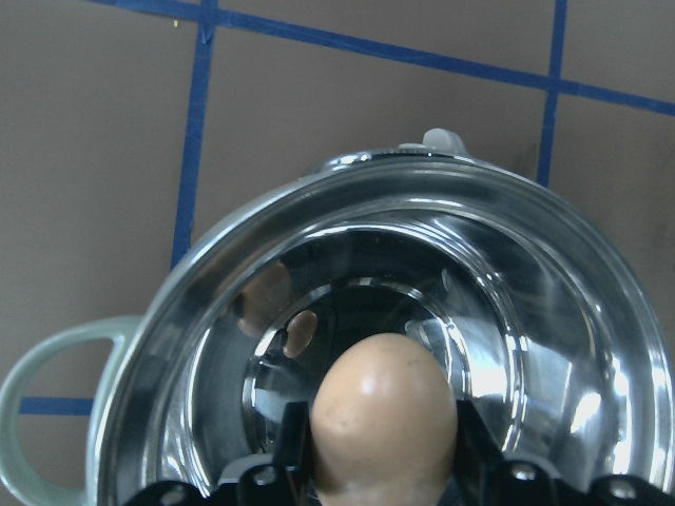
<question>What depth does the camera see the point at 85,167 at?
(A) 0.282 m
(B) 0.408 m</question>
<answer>(A) 0.282 m</answer>
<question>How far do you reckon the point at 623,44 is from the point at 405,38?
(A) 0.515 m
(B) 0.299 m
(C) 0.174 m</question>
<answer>(C) 0.174 m</answer>
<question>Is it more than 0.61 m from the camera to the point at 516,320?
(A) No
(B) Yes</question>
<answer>(A) No</answer>
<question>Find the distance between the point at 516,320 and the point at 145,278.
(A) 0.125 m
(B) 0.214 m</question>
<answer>(B) 0.214 m</answer>
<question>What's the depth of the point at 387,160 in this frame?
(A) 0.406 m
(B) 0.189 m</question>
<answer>(B) 0.189 m</answer>
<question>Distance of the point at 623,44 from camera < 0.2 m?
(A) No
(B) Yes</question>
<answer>(A) No</answer>
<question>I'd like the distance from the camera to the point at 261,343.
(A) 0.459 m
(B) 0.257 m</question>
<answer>(B) 0.257 m</answer>
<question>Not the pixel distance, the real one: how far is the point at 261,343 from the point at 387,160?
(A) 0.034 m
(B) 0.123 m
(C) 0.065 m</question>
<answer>(B) 0.123 m</answer>
